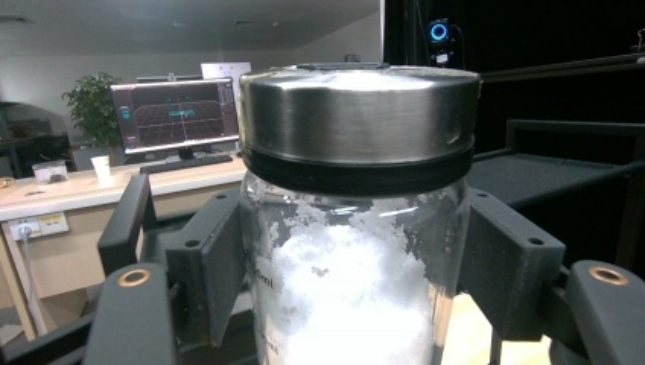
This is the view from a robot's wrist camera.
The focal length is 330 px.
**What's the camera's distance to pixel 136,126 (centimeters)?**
174.0 cm

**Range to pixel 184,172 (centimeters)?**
154.1 cm

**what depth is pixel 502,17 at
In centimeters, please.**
109.8 cm

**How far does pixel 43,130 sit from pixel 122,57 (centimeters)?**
130.0 cm

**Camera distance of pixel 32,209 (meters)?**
1.217 m

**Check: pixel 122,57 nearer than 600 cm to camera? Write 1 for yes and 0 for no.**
1

